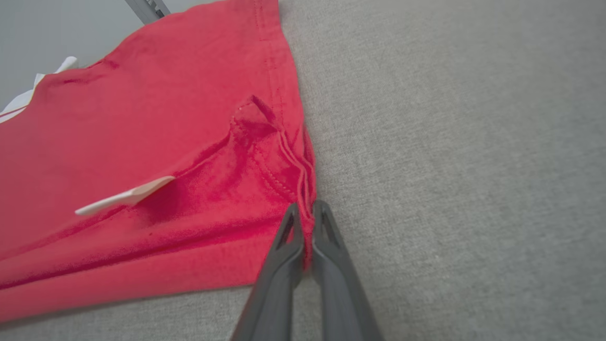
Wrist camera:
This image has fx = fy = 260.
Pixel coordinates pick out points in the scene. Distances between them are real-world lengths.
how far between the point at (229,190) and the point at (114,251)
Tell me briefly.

I get 7 cm.

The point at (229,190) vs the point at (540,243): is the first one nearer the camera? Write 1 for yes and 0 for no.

0

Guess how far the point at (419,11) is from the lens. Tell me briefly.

The depth is 17 cm.

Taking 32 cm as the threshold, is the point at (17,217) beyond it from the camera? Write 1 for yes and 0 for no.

0

